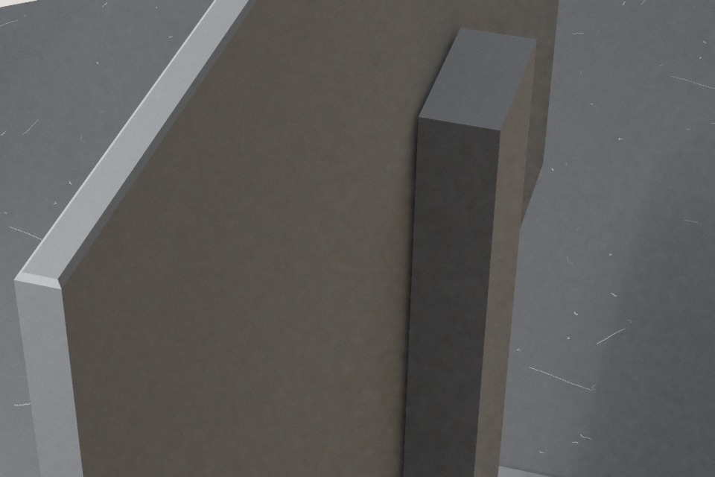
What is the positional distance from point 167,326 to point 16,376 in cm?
53.5

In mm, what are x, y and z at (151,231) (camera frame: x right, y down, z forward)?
(-36, -1, 301)

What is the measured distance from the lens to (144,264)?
0.30 meters

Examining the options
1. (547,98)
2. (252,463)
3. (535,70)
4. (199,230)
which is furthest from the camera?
(547,98)

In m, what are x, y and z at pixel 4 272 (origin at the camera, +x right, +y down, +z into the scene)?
(-0.185, 0.018, 0.899)

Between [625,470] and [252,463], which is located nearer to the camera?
[252,463]

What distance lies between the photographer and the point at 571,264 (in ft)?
2.99

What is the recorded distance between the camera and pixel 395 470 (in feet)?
1.95

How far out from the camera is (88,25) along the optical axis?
1103mm

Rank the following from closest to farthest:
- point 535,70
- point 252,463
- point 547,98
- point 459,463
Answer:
point 252,463 → point 459,463 → point 535,70 → point 547,98

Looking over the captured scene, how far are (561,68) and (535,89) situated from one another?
0.30 meters

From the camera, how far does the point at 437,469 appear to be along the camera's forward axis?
23.46 inches

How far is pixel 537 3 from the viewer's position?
0.73 metres

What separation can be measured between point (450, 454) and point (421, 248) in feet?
0.29

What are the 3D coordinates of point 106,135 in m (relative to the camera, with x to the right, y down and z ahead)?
(-0.147, -0.060, 1.003)

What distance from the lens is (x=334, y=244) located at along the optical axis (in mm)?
441

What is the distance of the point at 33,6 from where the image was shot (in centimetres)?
112.1

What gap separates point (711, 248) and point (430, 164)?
438mm

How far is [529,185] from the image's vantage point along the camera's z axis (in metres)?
0.82

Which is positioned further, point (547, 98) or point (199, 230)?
point (547, 98)

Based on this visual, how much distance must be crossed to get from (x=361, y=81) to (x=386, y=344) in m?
0.12

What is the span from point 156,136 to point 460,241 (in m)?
0.25
